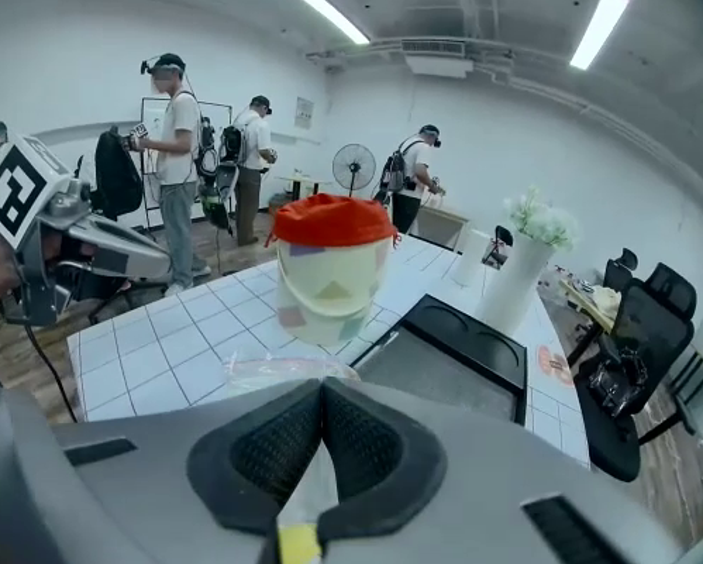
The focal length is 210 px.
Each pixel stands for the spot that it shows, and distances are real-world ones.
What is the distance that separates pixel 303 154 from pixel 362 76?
1974mm

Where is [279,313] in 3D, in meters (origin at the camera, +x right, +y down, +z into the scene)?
(-0.124, 0.056, 0.354)

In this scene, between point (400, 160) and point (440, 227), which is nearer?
point (400, 160)

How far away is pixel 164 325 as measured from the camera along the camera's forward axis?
0.914 feet

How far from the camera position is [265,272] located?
1.623 ft

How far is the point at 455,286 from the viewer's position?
0.649 m

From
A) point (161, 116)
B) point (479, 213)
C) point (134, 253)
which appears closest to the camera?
point (134, 253)

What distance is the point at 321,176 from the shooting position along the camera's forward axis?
167.27 inches

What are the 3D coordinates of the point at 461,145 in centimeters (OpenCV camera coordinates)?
(175.0, -207.0, 280.0)

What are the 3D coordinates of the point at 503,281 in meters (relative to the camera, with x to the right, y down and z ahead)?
(0.272, 0.001, 0.344)

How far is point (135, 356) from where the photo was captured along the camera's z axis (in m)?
0.213

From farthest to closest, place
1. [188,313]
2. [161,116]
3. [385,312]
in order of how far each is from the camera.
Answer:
1. [161,116]
2. [385,312]
3. [188,313]

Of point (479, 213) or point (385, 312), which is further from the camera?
point (479, 213)

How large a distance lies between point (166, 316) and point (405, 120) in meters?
4.185

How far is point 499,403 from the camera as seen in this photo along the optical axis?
0.738 feet

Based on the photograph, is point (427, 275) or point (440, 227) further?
point (440, 227)

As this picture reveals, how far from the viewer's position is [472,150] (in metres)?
2.736

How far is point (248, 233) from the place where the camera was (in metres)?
2.342

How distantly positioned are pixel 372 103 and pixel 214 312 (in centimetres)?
451.0

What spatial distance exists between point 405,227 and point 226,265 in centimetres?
195.5

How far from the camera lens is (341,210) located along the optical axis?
0.769 feet

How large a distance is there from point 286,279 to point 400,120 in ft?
13.434

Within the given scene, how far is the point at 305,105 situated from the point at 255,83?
1.139 meters
